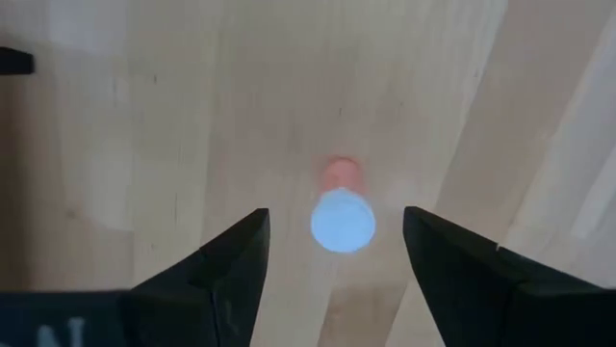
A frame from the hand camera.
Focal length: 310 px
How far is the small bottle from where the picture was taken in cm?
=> 12.7 cm.
